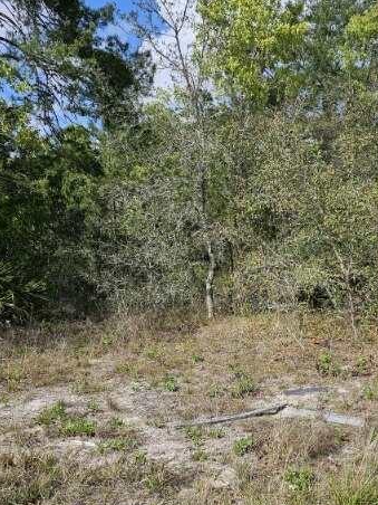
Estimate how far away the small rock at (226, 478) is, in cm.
360.5
